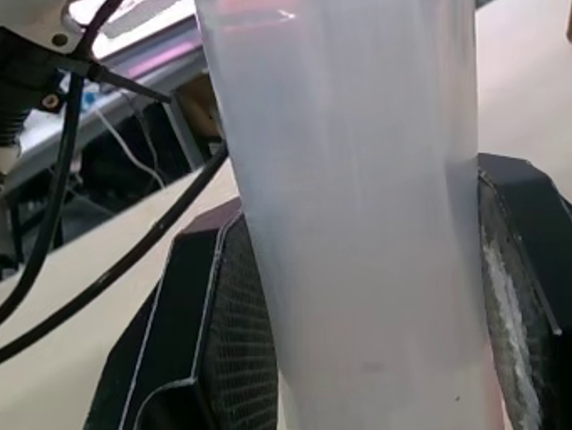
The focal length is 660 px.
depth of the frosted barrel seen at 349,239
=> 8.4 cm
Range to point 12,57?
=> 22.4 cm
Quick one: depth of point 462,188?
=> 8.4 cm
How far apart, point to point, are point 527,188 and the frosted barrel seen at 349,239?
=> 2.2 cm
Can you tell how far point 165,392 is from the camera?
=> 6.3 cm
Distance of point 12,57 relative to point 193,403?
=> 19.5 cm
